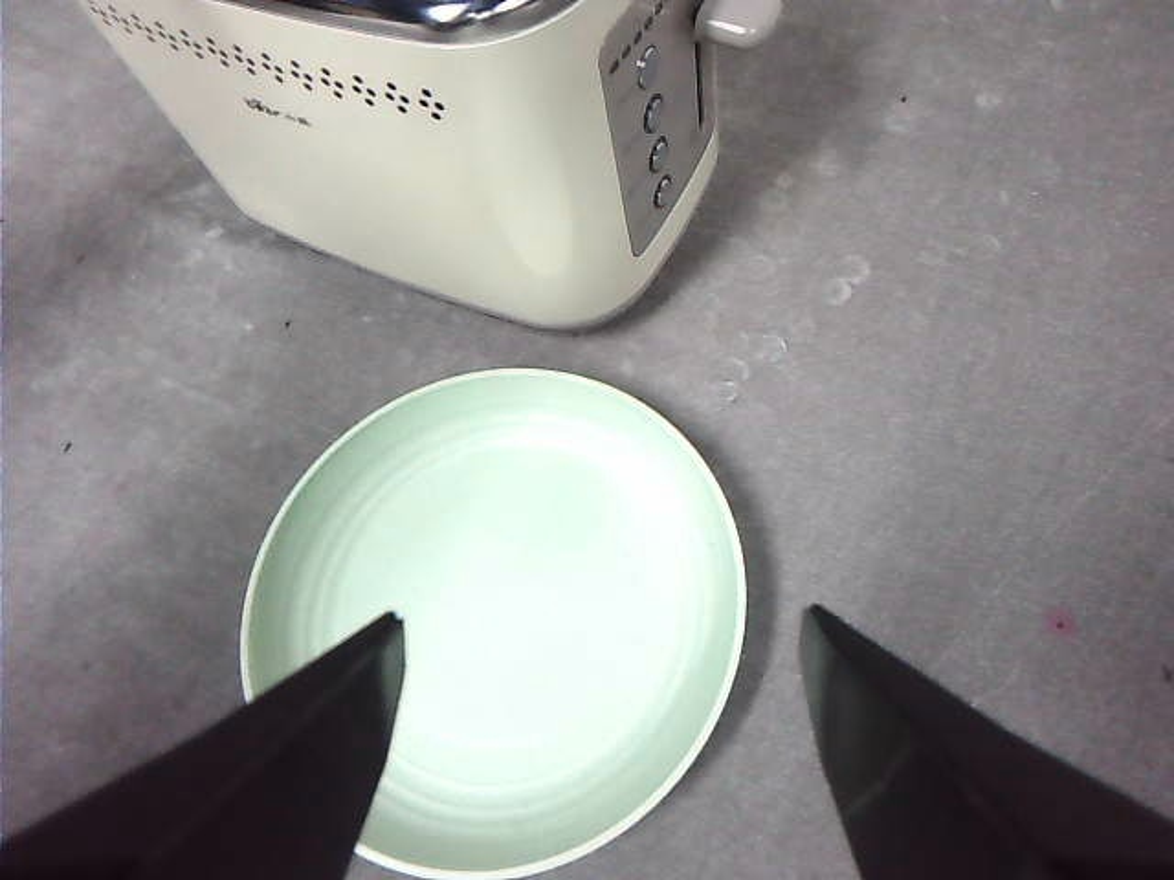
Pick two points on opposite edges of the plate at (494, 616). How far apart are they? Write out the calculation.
True size ≈ 19.8 cm
Edges: (362, 420), (644, 816)
Size in pixels = √((644 − 362)² + (816 − 420)²) = 486 px
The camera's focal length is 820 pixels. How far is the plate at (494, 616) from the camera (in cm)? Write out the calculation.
Distance from the camera = focal length × true size ÷ size in pixels = 820 × 19.8 ÷ 486 = 33.4 cm
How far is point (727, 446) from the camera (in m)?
0.366
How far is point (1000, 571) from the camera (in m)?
0.325
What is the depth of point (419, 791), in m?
0.313
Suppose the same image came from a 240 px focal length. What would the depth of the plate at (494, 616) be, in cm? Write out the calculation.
Distance from the camera = focal length × true size ÷ size in pixels = 240 × 19.8 ÷ 486 = 9.8 cm
